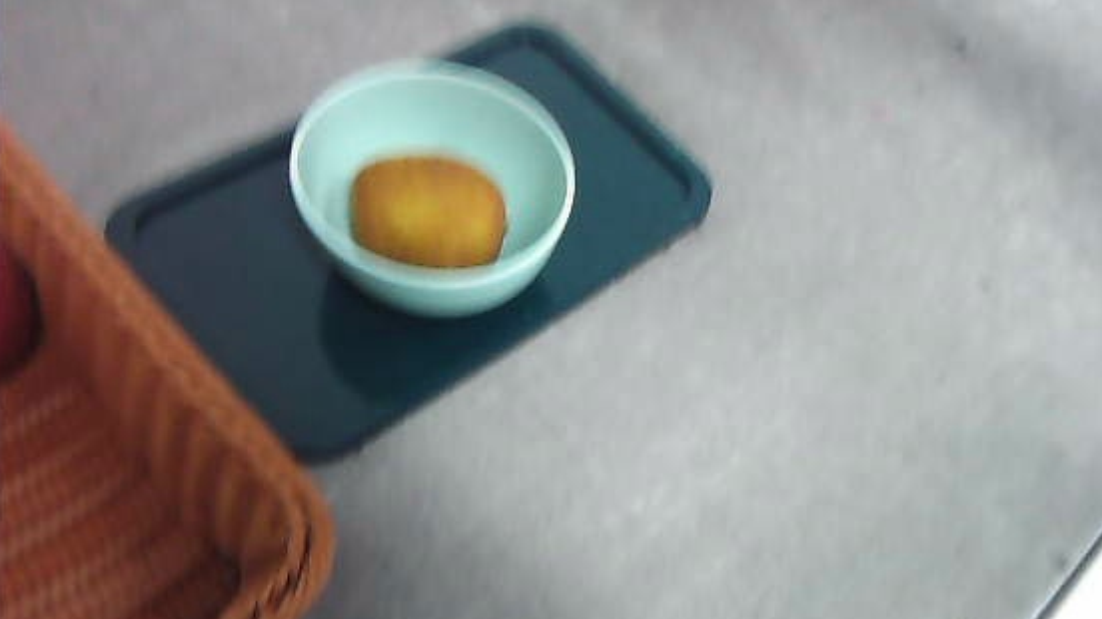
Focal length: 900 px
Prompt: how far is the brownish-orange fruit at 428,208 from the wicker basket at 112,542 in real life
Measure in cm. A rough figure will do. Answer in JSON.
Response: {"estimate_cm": 19}

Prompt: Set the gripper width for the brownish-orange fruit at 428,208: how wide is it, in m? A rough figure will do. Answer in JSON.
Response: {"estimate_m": 0.07}

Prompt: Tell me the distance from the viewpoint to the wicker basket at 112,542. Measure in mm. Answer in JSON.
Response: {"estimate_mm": 350}

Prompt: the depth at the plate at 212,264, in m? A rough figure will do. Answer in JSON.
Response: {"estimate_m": 0.42}

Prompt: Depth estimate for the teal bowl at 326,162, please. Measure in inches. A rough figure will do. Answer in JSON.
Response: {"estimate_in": 16}

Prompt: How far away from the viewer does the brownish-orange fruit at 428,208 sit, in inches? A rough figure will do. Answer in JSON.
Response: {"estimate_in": 16}

